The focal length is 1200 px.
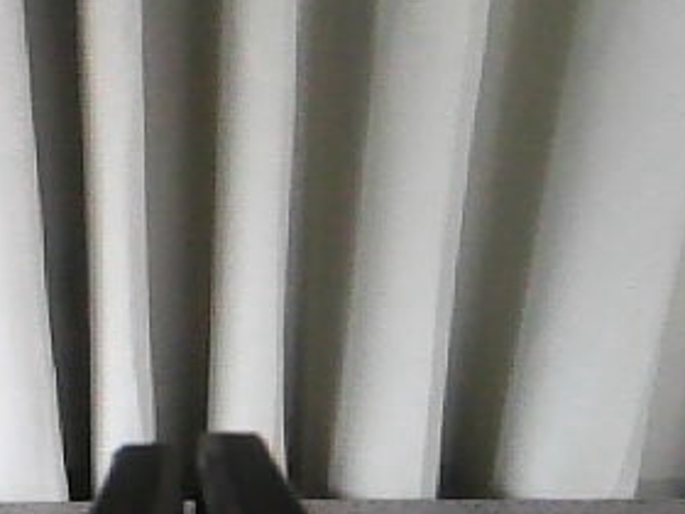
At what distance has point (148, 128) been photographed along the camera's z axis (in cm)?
63.2

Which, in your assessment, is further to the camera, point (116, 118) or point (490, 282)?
point (490, 282)

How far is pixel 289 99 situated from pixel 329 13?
0.160ft

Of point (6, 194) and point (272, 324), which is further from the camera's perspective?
point (272, 324)

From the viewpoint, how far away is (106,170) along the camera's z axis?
631mm

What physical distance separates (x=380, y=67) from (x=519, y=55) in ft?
0.264

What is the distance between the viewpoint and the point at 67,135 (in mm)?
648

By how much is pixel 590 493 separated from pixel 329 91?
31.7 cm

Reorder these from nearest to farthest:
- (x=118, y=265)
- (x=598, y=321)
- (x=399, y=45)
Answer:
1. (x=399, y=45)
2. (x=118, y=265)
3. (x=598, y=321)

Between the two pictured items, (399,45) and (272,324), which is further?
(272,324)

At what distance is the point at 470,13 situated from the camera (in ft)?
1.953

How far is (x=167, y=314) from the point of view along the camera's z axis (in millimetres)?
705

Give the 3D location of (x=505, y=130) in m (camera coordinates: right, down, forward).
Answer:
(0.089, -0.070, 0.672)

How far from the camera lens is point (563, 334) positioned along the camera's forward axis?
71.5 cm

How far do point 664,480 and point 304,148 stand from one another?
1.108ft

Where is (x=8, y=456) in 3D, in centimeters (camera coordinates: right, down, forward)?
(-20.4, 12.2, 72.1)

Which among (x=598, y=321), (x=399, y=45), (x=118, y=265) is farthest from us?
(x=598, y=321)

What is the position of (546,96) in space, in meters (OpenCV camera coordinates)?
(0.108, -0.085, 0.651)

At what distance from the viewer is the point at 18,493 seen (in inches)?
28.96

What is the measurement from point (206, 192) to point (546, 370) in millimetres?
230

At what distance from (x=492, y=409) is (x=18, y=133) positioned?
1.118 ft

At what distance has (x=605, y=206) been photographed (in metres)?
0.665

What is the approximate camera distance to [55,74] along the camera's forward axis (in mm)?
627
